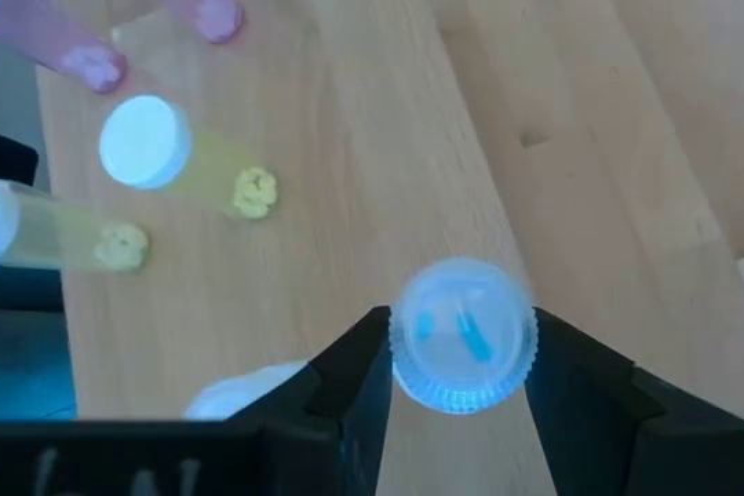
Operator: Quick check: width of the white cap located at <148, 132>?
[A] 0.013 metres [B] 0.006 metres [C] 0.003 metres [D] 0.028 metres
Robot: [D] 0.028 metres
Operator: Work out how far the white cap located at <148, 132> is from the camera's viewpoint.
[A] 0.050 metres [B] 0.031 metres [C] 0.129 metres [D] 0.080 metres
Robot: [C] 0.129 metres
